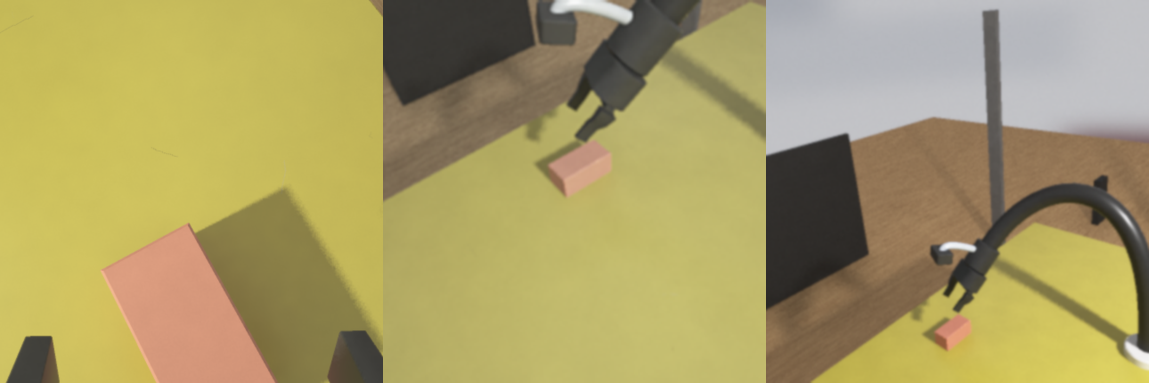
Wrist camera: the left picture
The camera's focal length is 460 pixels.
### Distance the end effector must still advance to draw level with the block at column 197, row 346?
0.044 m

